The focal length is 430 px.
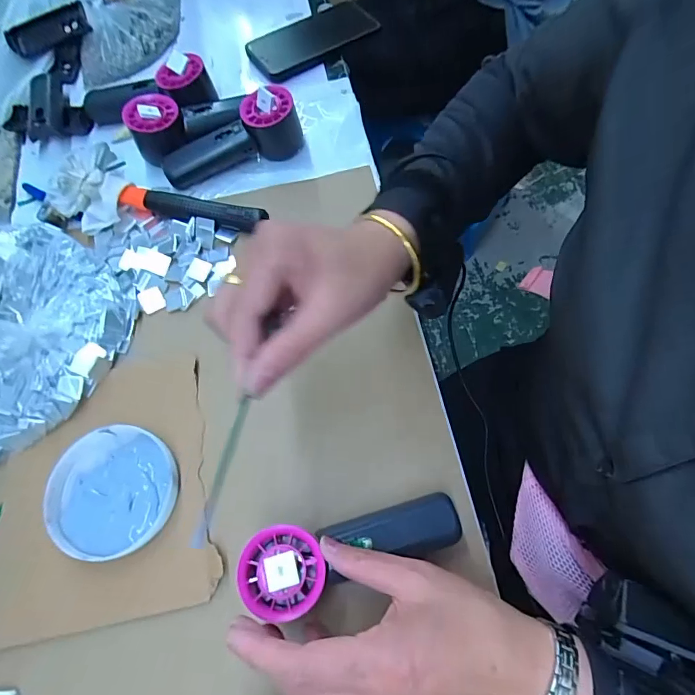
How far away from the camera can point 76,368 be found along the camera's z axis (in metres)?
0.386

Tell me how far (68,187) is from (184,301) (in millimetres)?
178

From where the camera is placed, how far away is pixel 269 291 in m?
0.234

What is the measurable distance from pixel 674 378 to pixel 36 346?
1.522 ft

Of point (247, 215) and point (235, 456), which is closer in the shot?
point (235, 456)

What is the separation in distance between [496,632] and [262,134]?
1.589 ft

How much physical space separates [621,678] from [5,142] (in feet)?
2.535

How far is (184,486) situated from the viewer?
362 mm

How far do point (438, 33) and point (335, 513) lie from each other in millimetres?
749

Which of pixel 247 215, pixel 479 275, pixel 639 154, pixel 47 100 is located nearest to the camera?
pixel 639 154

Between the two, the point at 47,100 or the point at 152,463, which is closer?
the point at 152,463

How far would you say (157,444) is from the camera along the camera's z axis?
36.6 centimetres

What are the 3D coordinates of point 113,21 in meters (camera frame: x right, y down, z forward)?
(-0.313, -0.436, 0.581)

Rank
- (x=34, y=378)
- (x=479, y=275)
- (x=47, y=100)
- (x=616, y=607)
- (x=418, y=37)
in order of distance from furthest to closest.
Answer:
(x=479, y=275), (x=418, y=37), (x=47, y=100), (x=34, y=378), (x=616, y=607)

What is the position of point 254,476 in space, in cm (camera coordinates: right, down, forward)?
(-7.8, 10.8, 36.4)

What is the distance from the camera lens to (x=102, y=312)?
0.402 m

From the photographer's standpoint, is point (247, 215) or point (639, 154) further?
point (247, 215)

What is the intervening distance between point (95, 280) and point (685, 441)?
0.459m

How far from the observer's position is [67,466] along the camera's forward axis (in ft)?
1.166

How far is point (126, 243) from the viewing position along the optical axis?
0.453 m

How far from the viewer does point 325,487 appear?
1.227 feet

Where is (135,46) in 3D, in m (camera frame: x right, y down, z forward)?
(-0.276, -0.392, 0.566)

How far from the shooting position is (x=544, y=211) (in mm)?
1294
